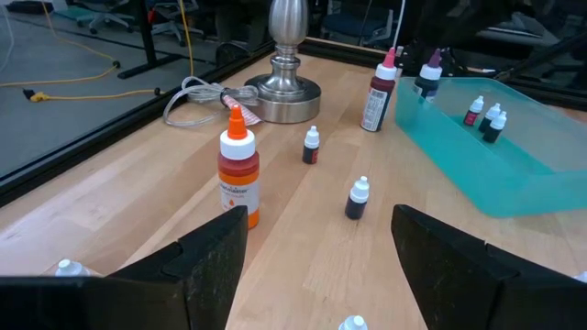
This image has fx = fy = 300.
If a robot cleared objects in order of distance from the camera, nearest first, would the pink-topped bottle at column 383, row 79 be cleared before the orange-topped bottle at column 237, row 156?
no
If the image were rotated by four quarter turns, would the pink-topped bottle at column 383, row 79 sit on the left or right?
right
Which way should the gripper drift, right or left, to steer clear of the pink-topped bottle at column 383, row 79?
left
If both were the same real size, which would look bigger in the photo: the pink-topped bottle at column 383, row 79 or the orange-topped bottle at column 237, row 156?
the orange-topped bottle
Which side of the teal tray at column 518, row 174 would you tap to send it away from the middle of the picture, left or right?
left
